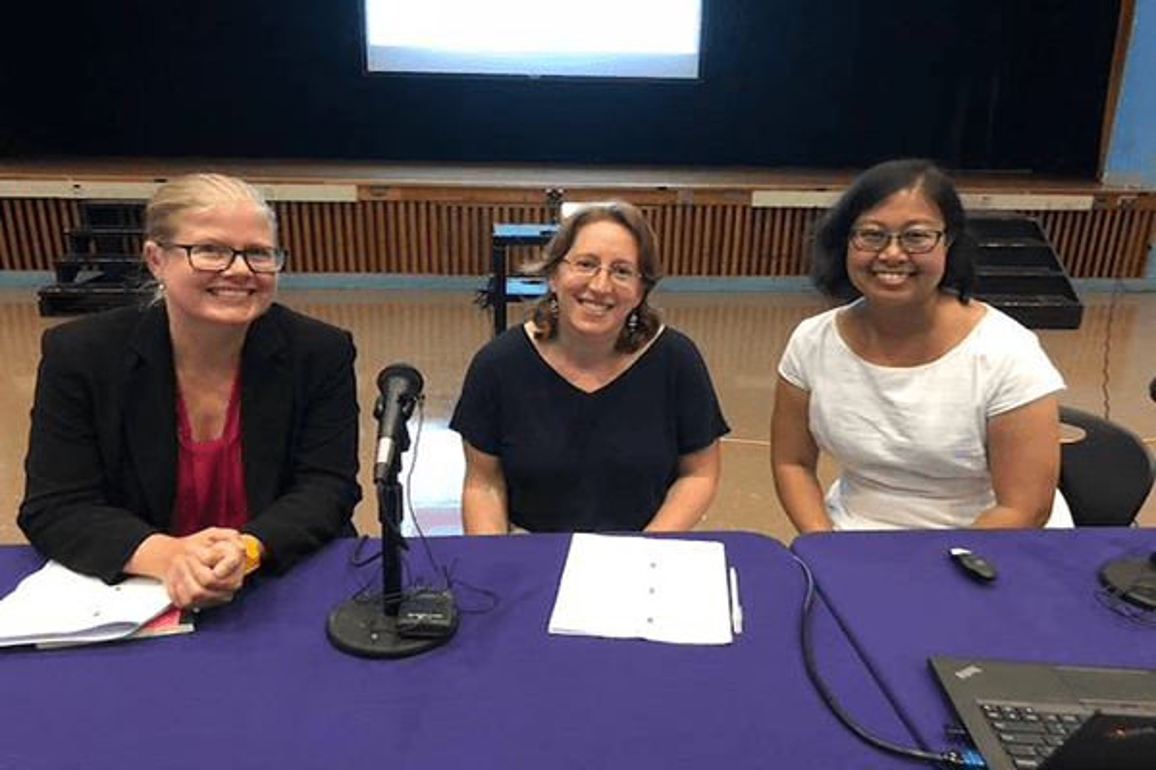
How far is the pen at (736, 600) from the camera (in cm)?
131.6
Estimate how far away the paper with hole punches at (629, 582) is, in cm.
136.5
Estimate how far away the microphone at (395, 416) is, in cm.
118.4
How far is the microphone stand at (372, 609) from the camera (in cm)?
123.5
